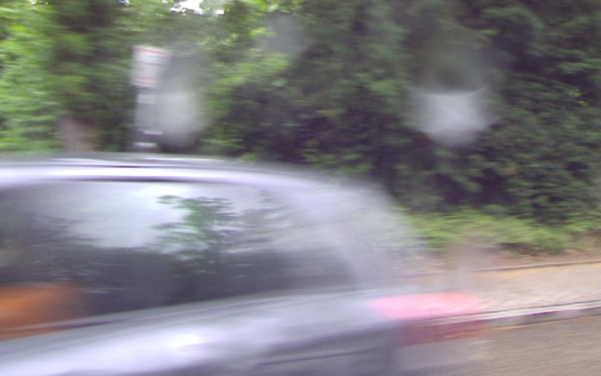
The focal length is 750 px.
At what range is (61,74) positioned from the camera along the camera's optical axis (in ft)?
29.2

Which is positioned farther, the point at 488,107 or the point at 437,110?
the point at 488,107

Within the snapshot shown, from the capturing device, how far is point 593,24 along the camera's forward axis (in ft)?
35.9

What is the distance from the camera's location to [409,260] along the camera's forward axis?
280 centimetres

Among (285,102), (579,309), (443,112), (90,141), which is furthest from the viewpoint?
(285,102)

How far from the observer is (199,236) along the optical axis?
8.80ft

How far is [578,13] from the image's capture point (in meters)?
10.5

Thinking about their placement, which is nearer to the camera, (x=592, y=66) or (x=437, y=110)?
(x=437, y=110)

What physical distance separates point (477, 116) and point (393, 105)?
1.38 metres

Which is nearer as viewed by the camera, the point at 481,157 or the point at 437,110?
the point at 437,110

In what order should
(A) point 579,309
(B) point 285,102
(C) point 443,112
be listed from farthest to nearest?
(B) point 285,102 → (C) point 443,112 → (A) point 579,309

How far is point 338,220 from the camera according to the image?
3.85 meters

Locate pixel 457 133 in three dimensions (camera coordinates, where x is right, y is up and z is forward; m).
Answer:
(2.27, 0.76, 10.79)

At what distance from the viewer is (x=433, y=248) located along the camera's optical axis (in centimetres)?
322

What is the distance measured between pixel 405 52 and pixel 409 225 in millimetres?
7929

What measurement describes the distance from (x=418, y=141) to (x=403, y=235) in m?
9.76

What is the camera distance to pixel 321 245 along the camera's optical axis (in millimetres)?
3640

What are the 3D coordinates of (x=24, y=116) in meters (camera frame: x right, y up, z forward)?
(-4.75, 1.19, 13.08)

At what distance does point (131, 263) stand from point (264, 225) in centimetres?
134

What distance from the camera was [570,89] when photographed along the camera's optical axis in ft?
37.7

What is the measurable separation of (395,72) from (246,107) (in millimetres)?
3040

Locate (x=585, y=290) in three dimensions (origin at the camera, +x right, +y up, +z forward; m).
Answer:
(3.14, -1.09, 8.22)

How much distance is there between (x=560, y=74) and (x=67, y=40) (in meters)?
7.44
